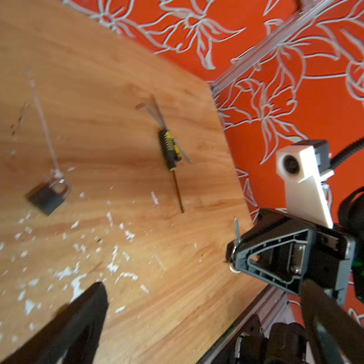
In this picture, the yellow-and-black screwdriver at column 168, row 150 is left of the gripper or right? Hmm, left.
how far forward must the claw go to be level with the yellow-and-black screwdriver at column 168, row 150 Still 39.4 cm.
